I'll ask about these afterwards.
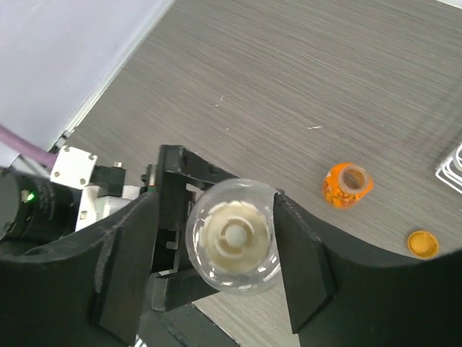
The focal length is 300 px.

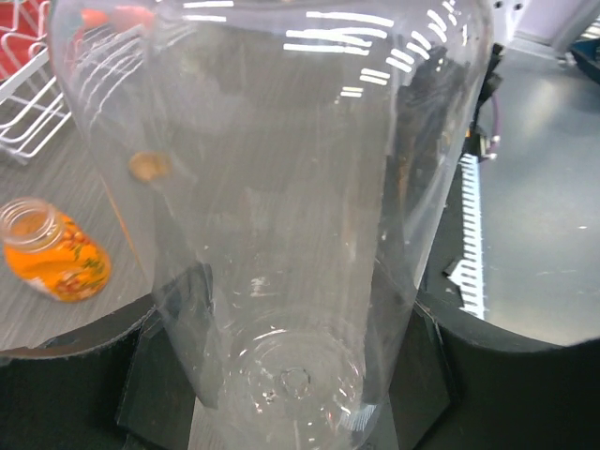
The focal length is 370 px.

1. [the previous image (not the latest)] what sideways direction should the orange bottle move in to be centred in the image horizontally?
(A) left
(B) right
(A) left
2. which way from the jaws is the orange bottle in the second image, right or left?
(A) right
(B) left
(B) left
